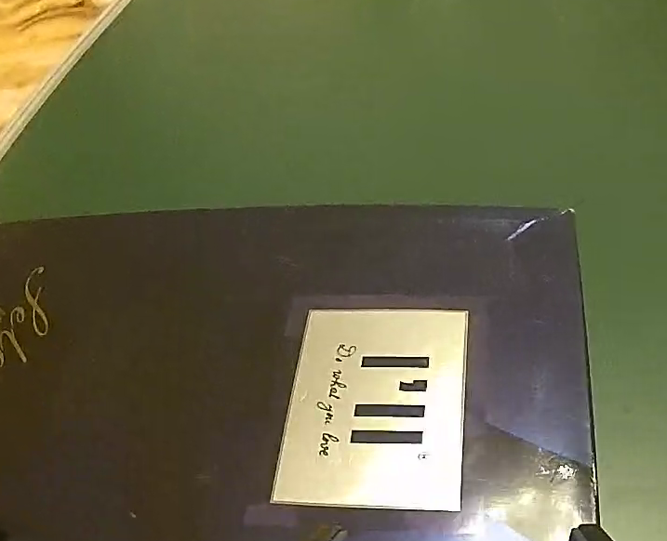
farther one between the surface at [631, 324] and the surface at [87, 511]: the surface at [631, 324]
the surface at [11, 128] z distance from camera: 47 centimetres
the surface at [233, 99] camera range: 44 centimetres
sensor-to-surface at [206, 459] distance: 18 centimetres
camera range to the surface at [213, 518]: 17 centimetres
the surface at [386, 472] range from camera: 17 centimetres
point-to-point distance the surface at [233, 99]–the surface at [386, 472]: 32 centimetres
